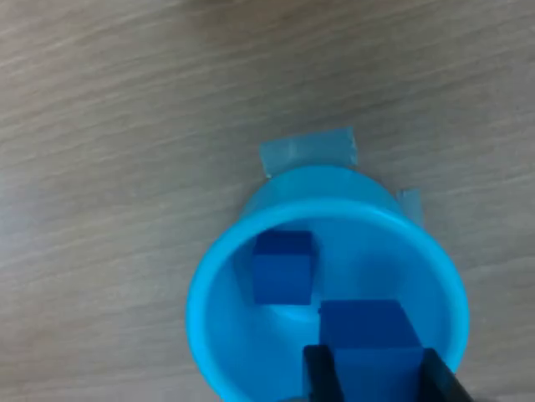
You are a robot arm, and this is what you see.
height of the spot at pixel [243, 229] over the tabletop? Roughly 7.4 cm.
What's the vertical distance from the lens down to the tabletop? Roughly 23.1 cm.
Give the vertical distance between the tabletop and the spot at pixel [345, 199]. Roughly 7.3 cm.
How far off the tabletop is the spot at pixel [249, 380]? Roughly 6.1 cm.
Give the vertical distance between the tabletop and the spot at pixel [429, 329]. Roughly 6.3 cm.
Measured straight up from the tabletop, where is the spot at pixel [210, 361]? Roughly 7.4 cm.
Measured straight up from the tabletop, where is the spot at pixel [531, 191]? Roughly 0.0 cm.
